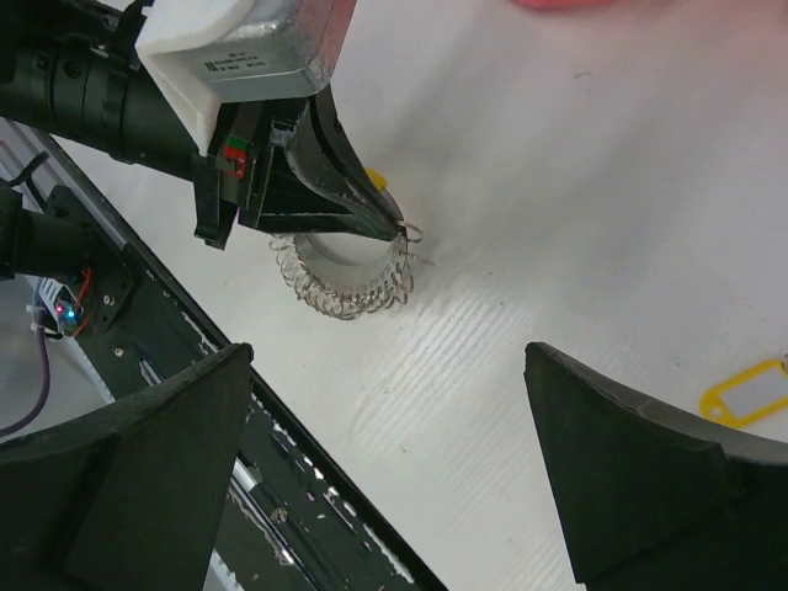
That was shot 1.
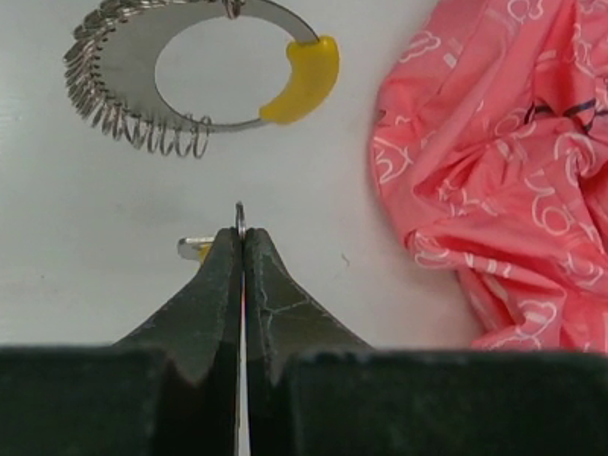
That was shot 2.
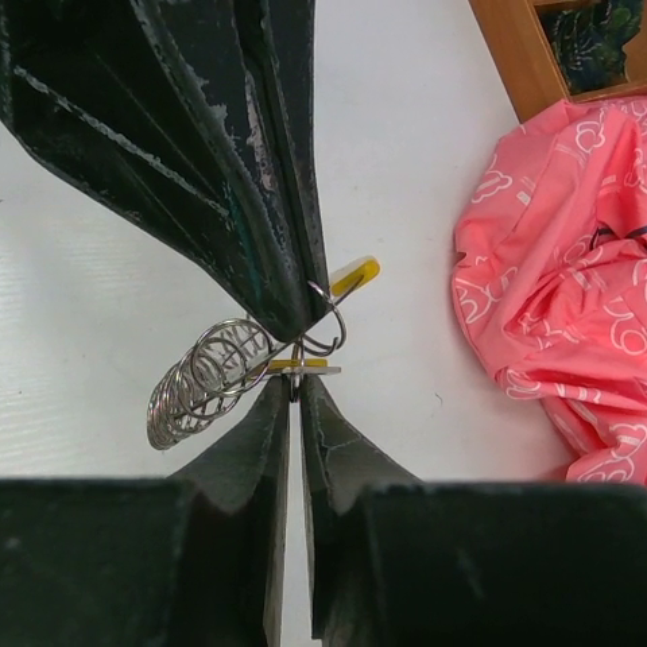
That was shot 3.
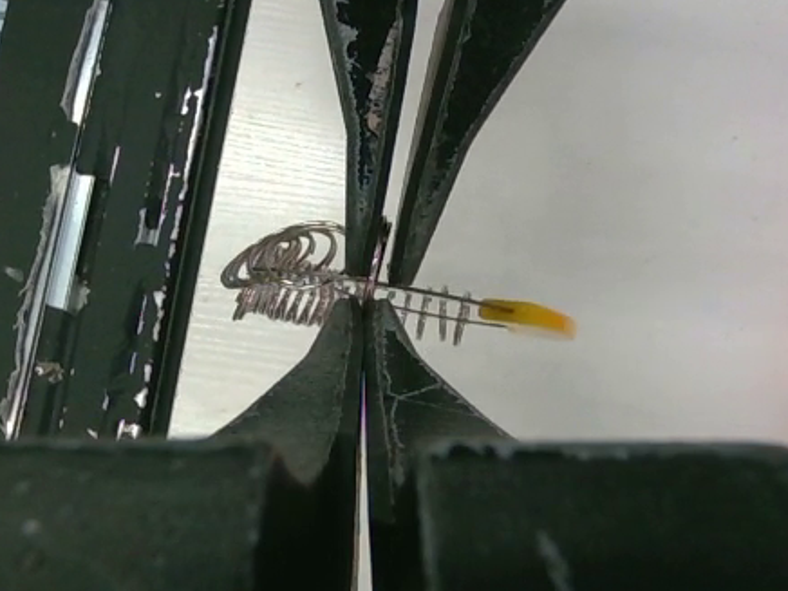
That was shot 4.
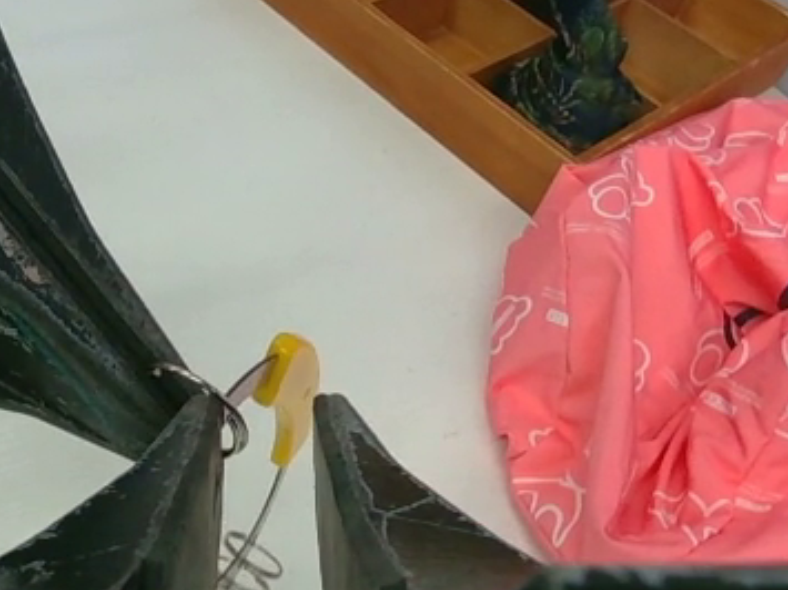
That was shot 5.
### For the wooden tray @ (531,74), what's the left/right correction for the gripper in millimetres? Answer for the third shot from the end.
197 mm right

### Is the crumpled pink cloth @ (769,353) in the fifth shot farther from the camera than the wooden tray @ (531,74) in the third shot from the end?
no

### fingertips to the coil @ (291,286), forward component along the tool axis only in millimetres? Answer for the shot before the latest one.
16 mm

